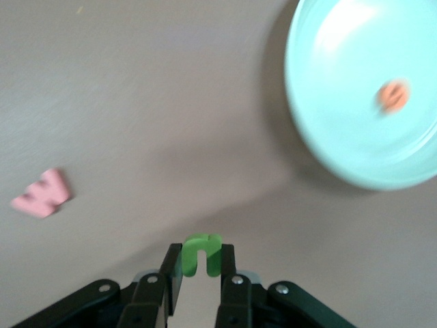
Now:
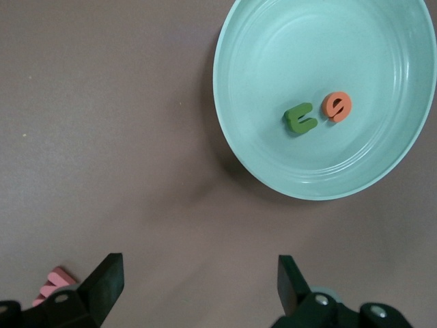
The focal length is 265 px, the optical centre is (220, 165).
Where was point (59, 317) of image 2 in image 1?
on the gripper
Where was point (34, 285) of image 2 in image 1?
[22, 182]
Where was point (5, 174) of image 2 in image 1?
[42, 44]
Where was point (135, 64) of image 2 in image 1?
out of view
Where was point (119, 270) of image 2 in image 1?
on the gripper
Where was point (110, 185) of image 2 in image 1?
[148, 97]
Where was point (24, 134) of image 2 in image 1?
[79, 10]
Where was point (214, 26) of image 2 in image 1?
out of view
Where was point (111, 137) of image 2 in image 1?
[167, 47]
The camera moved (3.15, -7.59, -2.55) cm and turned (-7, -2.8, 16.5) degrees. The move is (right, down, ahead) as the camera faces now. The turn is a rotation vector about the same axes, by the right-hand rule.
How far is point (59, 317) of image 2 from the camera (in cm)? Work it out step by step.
In image 1: it moves with the camera, so can't triangulate
Estimated depth ≈ 9.6 cm
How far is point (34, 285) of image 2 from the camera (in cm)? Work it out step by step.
In image 1: (22, 182)
Lens distortion: small
With the camera's turn undone = (22, 182) rotated by (7, 2.8, -16.5) degrees = (51, 201)
Disparity in y = 201 − 285 = -84 px
Pixels from centre = 201 − 165 = 36 px
Depth = (focal length × move down − pixels from centre × move ahead) ÷ disparity = (265 × (-7.59) − 36 × (-2.55)) ÷ (-84) = (-2011.35 − (-91.8)) ÷ (-84) = -1919.55 ÷ (-84) = 22.9 cm
